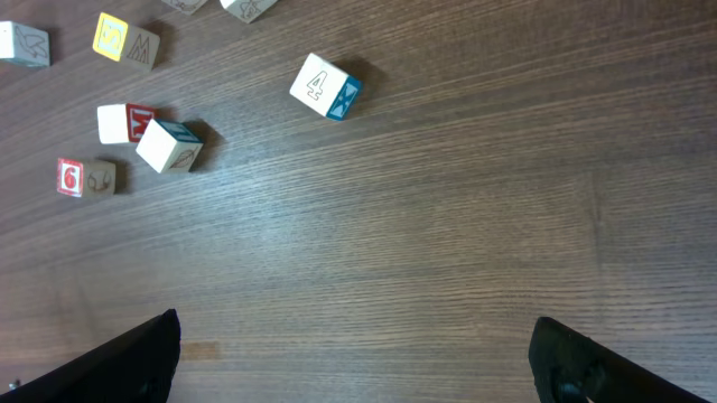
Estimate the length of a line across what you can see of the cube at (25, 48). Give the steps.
True span ≈ 3.3 cm
Edge pixels: (25, 26), (25, 65)
Span in the image = 65 - 26 = 39 px
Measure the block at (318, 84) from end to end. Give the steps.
True span ≈ 3.9 cm
Edge pixels: (299, 72), (351, 104)
Span in the image = sqrt((351 - 299)^2 + (104 - 72)^2) = 61 px
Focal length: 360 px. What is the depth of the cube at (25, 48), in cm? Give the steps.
Distance from the camera = focal length * true span / span in the image = 360 * 3.3 / 39 = 30.5 cm
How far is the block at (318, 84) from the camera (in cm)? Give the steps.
Distance from the camera = focal length * true span / span in the image = 360 * 3.9 / 61 = 23.0 cm
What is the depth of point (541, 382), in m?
0.089
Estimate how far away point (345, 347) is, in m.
0.273
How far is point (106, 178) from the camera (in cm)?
31.7
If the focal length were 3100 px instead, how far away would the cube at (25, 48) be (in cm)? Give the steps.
Distance from the camera = focal length * true span / span in the image = 3100 * 3.3 / 39 = 262.3 cm
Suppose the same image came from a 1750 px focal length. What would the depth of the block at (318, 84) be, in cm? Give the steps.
Distance from the camera = focal length * true span / span in the image = 1750 * 3.9 / 61 = 111.9 cm
